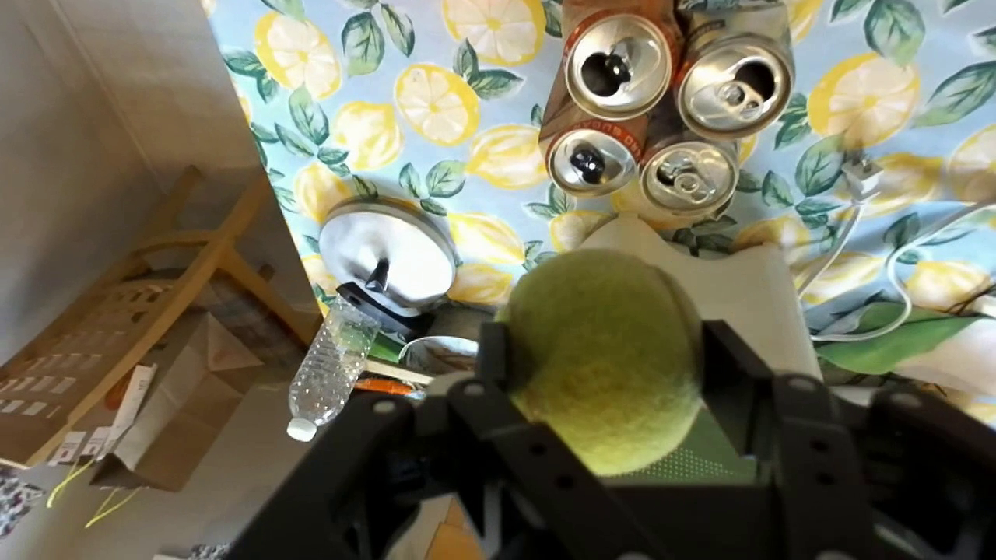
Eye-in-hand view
Sanity check: how long is the pot lid really (cm)? Use a full sentence.
The span of the pot lid along its longest direction is 15.4 centimetres.
Where along the depth axis is the pot lid, counting from the camera (cm)? Use a full sentence.
Measured from the camera, the pot lid is 62.9 centimetres away.
depth check: the tennis ball vs the bottle, which is farther
Use a full sentence.
Between the bottle and the tennis ball, the one that lies farther from the camera is the bottle.
